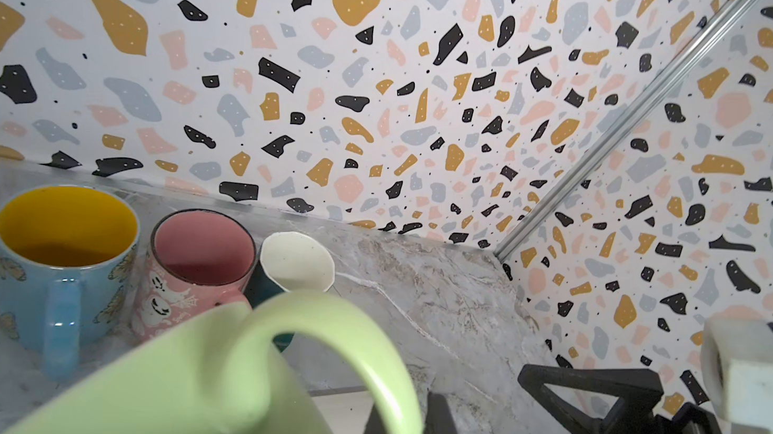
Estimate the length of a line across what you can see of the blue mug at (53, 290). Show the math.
True size ≈ 13.4 cm
Edge pixels: (39, 352), (77, 186)
Size in the image = √((77 − 39)² + (352 − 186)²) = 170 px
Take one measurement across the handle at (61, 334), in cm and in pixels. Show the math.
True size ≈ 7.2 cm
Edge pixels: (59, 380), (64, 278)
Size in the image = √((64 − 59)² + (380 − 278)²) = 102 px
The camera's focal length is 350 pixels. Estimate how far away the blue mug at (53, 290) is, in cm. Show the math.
Distance from the camera = focal length × true size / size in the image = 350 × 13.4 / 170 = 27.6 cm
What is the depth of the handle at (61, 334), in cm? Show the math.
Distance from the camera = focal length × true size / size in the image = 350 × 7.2 / 102 = 24.7 cm
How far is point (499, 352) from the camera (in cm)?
66.8
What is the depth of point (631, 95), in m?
0.748
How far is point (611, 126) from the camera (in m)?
0.796
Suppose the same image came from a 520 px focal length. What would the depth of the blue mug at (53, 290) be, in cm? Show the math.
Distance from the camera = focal length × true size / size in the image = 520 × 13.4 / 170 = 41.0 cm
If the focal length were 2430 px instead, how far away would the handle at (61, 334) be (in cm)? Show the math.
Distance from the camera = focal length × true size / size in the image = 2430 × 7.2 / 102 = 171.5 cm
